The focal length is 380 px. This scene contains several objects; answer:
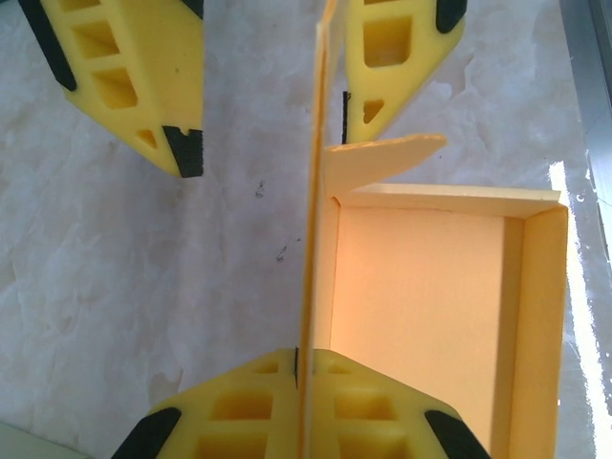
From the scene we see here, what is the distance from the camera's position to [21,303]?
315 mm

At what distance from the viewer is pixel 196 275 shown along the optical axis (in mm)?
277

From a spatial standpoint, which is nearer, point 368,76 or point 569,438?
point 368,76

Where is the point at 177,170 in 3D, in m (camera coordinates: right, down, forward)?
(-0.035, -0.018, 0.107)

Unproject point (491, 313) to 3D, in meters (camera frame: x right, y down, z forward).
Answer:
(0.096, 0.040, 0.187)

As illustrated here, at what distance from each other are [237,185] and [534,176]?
20.1cm

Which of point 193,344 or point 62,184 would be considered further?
point 62,184

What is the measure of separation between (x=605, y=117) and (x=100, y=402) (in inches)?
15.21

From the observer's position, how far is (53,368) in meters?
0.29

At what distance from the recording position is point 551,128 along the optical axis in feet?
0.77

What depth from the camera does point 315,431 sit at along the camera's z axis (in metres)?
0.06

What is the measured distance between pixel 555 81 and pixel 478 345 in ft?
0.60

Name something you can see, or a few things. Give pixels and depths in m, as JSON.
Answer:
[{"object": "open tray", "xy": [430, 306], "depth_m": 0.194}]

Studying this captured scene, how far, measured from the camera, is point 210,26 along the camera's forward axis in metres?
0.34

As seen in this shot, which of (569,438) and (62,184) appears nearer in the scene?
(569,438)

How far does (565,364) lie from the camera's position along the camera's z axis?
20.2 cm

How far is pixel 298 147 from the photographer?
282 millimetres

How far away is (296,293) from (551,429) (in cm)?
15.1
